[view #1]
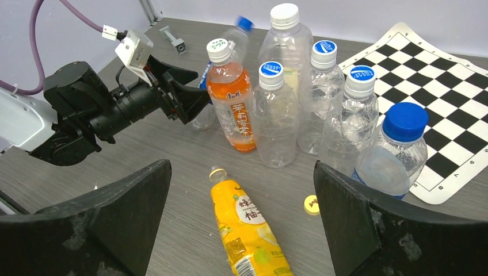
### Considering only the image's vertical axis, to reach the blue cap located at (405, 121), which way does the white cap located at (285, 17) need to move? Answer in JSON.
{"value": "down"}

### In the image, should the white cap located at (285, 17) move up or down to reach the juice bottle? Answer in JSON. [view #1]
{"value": "down"}

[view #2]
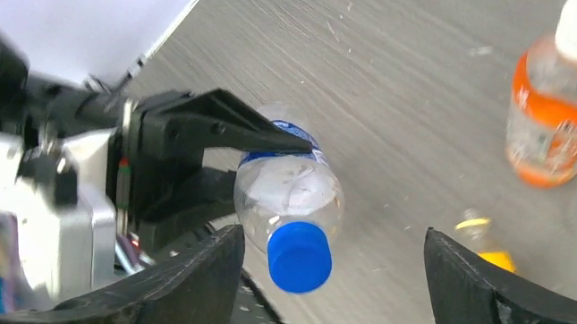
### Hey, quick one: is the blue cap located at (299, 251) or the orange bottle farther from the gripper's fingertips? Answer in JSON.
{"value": "orange bottle"}

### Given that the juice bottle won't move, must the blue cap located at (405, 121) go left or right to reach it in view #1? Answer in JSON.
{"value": "left"}

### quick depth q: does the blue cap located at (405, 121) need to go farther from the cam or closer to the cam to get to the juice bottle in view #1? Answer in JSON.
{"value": "farther"}

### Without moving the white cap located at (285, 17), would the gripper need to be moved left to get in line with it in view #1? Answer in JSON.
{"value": false}

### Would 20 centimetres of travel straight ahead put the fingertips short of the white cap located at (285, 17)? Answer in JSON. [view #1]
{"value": true}

